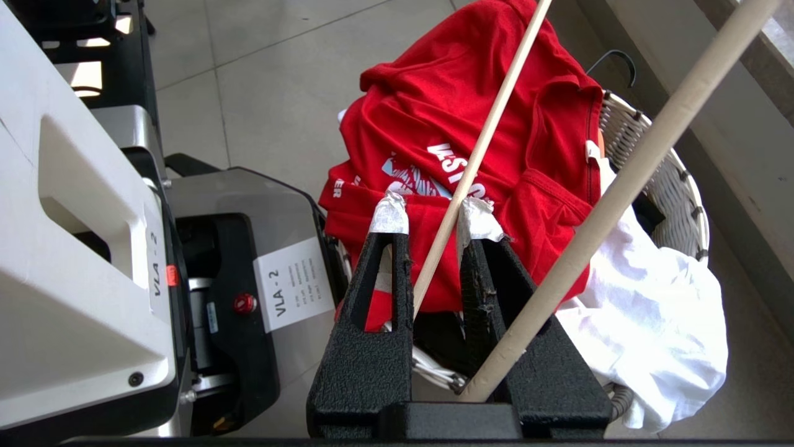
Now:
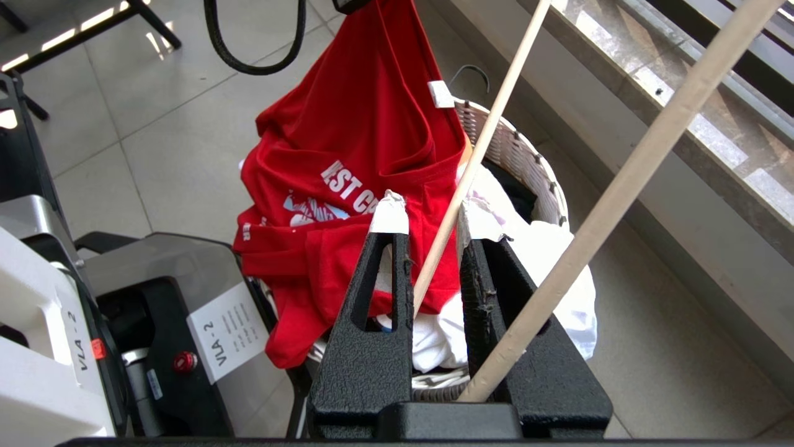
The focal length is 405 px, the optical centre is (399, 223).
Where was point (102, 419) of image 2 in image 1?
[166, 349]
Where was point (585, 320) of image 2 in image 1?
[713, 379]
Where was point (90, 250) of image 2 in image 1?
[174, 171]
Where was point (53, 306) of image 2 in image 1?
[140, 224]
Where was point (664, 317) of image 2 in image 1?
[761, 382]
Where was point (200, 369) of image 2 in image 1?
[257, 314]
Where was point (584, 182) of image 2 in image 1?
hidden
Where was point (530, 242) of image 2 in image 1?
[657, 271]
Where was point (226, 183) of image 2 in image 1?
[309, 131]
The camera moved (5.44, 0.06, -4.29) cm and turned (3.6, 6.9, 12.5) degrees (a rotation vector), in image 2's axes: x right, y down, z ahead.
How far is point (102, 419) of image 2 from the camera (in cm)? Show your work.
In image 1: (166, 349)
Lens distortion: small
Corrected for the turn = (166, 349) rotated by (-3.6, -6.9, -12.5) degrees = (129, 447)
Disparity in y = 447 − 419 = 28 px
Pixels from centre = 447 − 223 = 224 px
Depth = (focal length × move down − pixels from centre × move ahead) ÷ disparity = (405 × 0.06 − 224 × (-4.29)) ÷ 28 = (24.3 − (-960.96)) ÷ 28 = 985.26 ÷ 28 = 35.2 cm
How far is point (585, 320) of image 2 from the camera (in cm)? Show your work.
In image 1: (713, 379)
Lens distortion: small
Corrected for the turn = (713, 379) rotated by (-3.6, -6.9, -12.5) degrees = (673, 331)
Disparity in x = 673 − 585 = 88 px
Pixels from centre = 673 − 399 = 274 px
Depth = (focal length × move right − pixels from centre × move ahead) ÷ disparity = (405 × 5.44 − 274 × (-4.29)) ÷ 88 = (2203.2 − (-1175.46)) ÷ 88 = 3378.66 ÷ 88 = 38.4 cm
